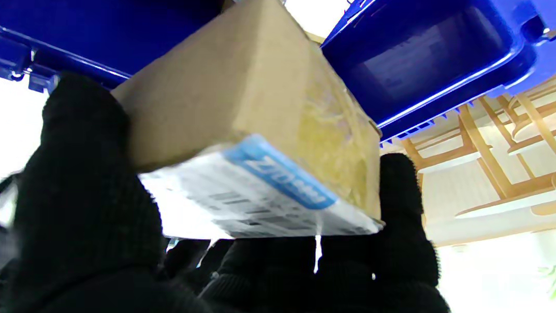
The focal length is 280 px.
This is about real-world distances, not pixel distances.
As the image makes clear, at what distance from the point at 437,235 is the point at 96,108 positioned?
2.047 ft

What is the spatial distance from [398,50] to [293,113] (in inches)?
8.48

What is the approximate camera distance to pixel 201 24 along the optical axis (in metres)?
0.237

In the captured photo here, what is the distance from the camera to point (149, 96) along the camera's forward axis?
0.091 m

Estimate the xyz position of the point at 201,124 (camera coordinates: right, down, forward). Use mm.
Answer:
(-18, -8, 66)

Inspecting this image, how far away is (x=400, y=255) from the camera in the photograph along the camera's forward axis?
0.329 ft

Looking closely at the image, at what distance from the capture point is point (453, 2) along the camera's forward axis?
211mm

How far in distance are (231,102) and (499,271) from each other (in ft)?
1.888

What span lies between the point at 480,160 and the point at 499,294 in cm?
25.1

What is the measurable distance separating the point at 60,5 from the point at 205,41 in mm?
153

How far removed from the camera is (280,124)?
66 mm

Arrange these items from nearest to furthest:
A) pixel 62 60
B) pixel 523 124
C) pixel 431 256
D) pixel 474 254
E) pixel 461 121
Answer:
pixel 431 256 → pixel 62 60 → pixel 474 254 → pixel 523 124 → pixel 461 121

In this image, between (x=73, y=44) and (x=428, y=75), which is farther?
(x=428, y=75)

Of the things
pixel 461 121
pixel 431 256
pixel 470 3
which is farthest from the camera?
pixel 461 121

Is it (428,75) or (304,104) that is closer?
(304,104)

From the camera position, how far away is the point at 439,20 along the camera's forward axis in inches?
8.59

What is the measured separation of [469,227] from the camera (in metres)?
0.521

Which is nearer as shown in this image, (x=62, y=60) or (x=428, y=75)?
(x=62, y=60)

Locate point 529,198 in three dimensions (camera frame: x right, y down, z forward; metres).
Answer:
(0.433, 0.072, 0.482)

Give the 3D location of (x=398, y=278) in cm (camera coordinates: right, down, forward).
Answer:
(4.2, 4.2, 9.8)

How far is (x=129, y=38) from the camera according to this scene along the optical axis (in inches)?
7.51

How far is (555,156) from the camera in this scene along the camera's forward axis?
48.7 centimetres

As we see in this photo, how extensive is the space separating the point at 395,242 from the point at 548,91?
2.081 feet
